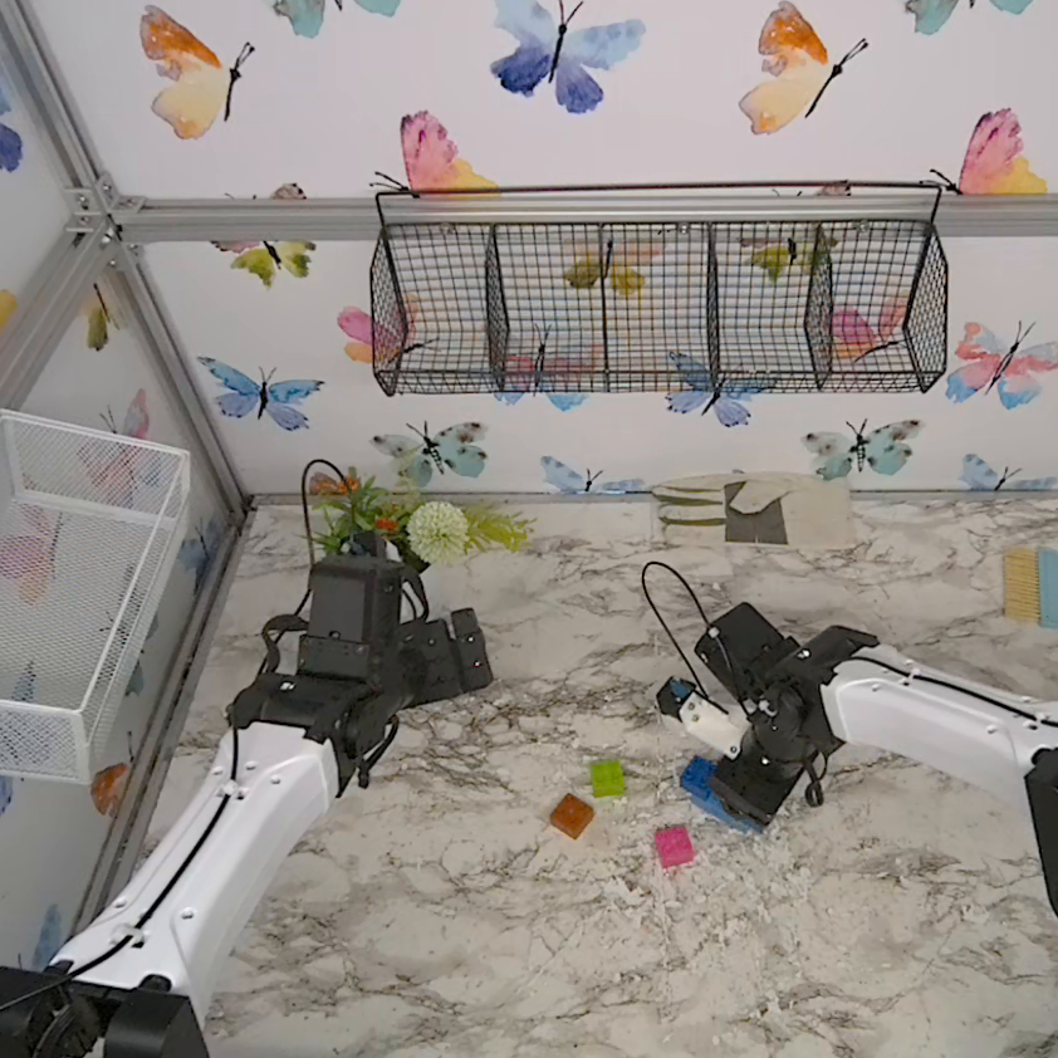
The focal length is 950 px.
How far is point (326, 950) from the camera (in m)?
0.87
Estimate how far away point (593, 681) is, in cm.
105.7
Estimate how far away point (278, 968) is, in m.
0.86
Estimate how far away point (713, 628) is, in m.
0.77
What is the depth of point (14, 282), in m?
0.86
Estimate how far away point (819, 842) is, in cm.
94.0
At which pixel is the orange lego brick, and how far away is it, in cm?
(573, 817), 94.3 cm
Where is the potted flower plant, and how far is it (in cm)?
(420, 530), 97.6 cm
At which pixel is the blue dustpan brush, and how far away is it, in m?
(1042, 587), 1.140 m
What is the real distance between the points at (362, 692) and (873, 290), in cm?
69.0
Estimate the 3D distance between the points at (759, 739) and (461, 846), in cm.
33.5
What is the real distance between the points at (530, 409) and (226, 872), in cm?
77.5
